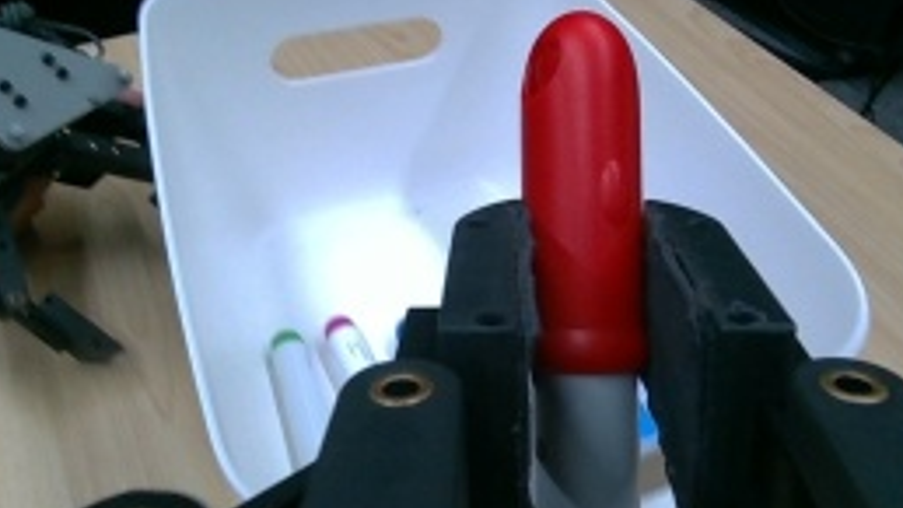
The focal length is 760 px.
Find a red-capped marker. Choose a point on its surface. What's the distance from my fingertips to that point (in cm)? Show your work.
Where the fingertips would meet: at (580, 254), depth ≈ 11.2 cm
Red-capped marker: at (579, 85), depth ≈ 10.0 cm
Forward = object depth - fingertip depth = 10.0 - 11.2 = -1.2 cm
Right of the fingertips ≈ -0.1 cm
Down from the fingertips ≈ -2.3 cm
Straight-line distance = √(forward² + right² + down²) = √((-1.2)² + (-0.1)² + (-2.3)²) = 2.6 cm
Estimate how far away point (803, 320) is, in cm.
23.2
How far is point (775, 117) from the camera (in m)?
0.527
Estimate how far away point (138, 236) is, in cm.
40.3
